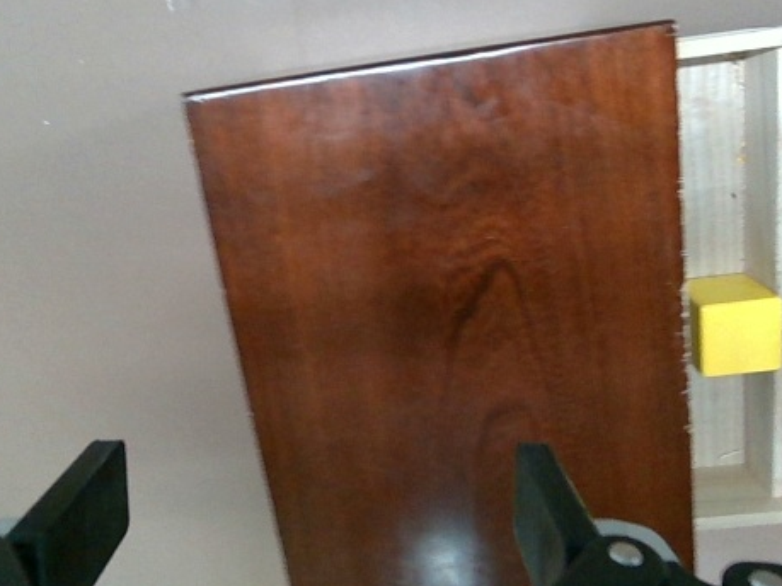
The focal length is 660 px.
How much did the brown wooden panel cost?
Can't tell from the photo.
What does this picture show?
A glossy reddish-brown wooden panel lies on a pale surface beside a whitish open box with a yellow block in it, with two dark gripper fingers at the bottom.
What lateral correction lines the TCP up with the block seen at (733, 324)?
For the block seen at (733, 324): 0.239 metres to the right.
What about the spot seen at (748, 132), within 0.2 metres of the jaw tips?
no
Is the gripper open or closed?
The gripper is open, with its two dark fingers spread wide apart.
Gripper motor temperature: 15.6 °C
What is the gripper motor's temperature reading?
The gripper motor temperature reads 15.6 °C.
